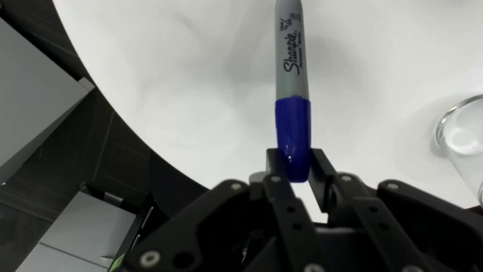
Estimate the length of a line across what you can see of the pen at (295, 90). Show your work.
Physical size ≈ 2.0 cm
Opposite edges: (275, 91), (308, 90)
Size in pixels = sqrt((308 - 275)^2 + (91 - 90)^2) = 33 px
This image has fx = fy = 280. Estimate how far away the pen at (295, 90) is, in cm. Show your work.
Depth = focal length * physical size / size in pixels = 280 * 2.0 / 33 = 17.0 cm
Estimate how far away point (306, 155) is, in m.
0.161
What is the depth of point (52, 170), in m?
1.402
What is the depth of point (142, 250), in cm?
8.4
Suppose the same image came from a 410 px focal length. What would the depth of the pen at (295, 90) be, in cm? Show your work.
Depth = focal length * physical size / size in pixels = 410 * 2.0 / 33 = 24.8 cm
